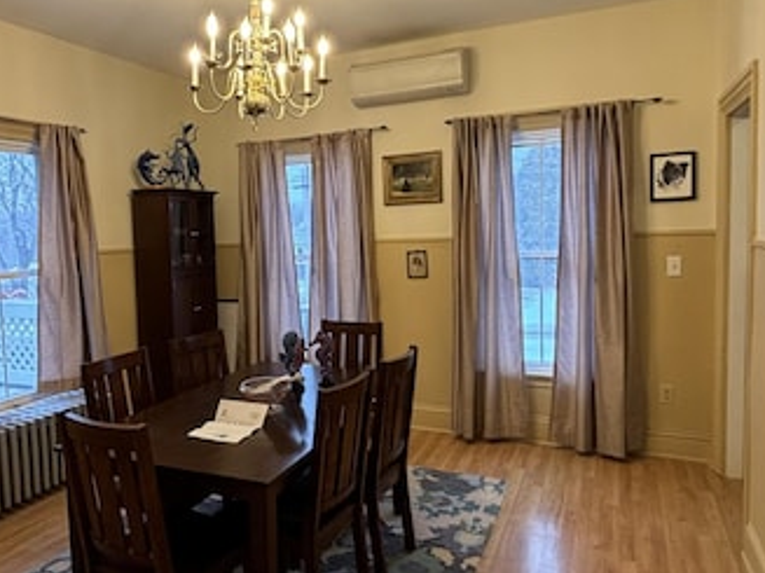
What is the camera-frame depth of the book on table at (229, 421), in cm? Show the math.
Edge pixels: (188, 434), (270, 407)
Physical size across the line of sight ≈ 33.1 cm
Size in the image = sqrt((270 - 188)^2 + (434 - 407)^2) = 86 px
Focal length ≈ 650 px
Distance = focal length * physical size / size in the image = 650 * 33.1 / 86 = 250.2 cm
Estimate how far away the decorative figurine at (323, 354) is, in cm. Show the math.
Edge pixels: (321, 328), (327, 387)
Physical size across the line of sight ≈ 33.6 cm
Size in the image = sqrt((327 - 321)^2 + (387 - 328)^2) = 59 px
Distance = focal length * physical size / size in the image = 650 * 33.6 / 59 = 370.2 cm
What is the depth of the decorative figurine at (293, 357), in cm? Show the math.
Edge pixels: (296, 332), (292, 378)
Physical size across the line of sight ≈ 21.6 cm
Size in the image = sqrt((296 - 292)^2 + (378 - 332)^2) = 46 px
Distance = focal length * physical size / size in the image = 650 * 21.6 / 46 = 305.2 cm
